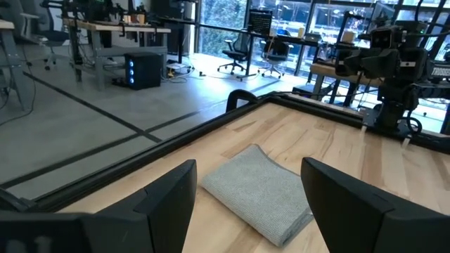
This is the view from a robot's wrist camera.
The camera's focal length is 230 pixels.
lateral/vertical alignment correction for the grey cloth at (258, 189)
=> Right 3.8 cm / down 15.3 cm
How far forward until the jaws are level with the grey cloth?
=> 20.4 cm
